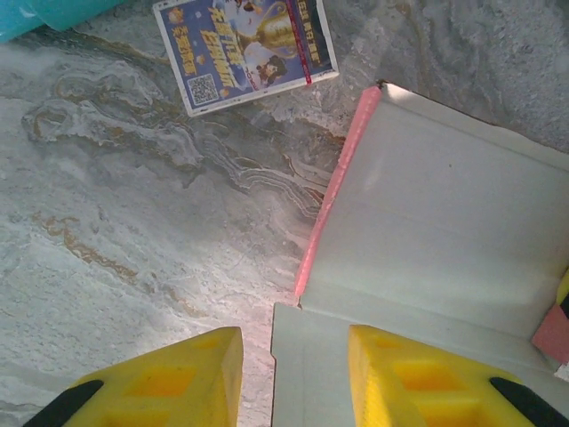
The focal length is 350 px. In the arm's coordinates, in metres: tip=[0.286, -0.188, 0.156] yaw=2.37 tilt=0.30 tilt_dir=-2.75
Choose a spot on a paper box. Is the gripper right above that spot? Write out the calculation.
Paper box: pixel (444, 222)
Going straight down, the gripper lands at: (267, 230)
Error right in the image ≈ 0.122 m
Error up in the image ≈ 0.003 m
Image right, in the arm's axes = (cos(yaw), sin(yaw)) = (cos(2.37), sin(2.37)) = (-0.717, 0.697)
Image up, in the arm's axes = (-sin(yaw), cos(yaw)) = (-0.697, -0.717)
Move = error right × image right + error up × image up = 0.122 × (-0.717, 0.697) + 0.003 × (-0.697, -0.717) = (-0.090, 0.083) m
Goal = tip + move = (0.286, -0.188) + (-0.090, 0.083) = (0.196, -0.105) m
Distance to move = √((-0.090)² + 0.083²) = 0.122 m
Lined up (within 0.02 m)? 0.122 ≥ 0.02, so no
